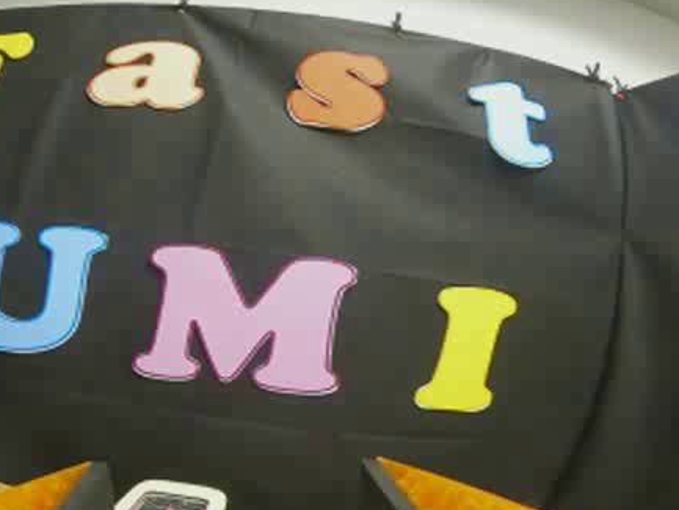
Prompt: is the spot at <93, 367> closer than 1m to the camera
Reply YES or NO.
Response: YES

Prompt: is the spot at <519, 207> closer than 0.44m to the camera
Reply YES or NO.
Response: NO

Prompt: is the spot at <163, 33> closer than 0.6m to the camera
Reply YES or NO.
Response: NO

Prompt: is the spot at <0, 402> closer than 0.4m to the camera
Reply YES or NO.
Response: NO

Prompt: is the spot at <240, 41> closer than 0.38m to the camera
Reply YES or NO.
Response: NO

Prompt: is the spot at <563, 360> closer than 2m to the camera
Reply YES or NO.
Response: YES

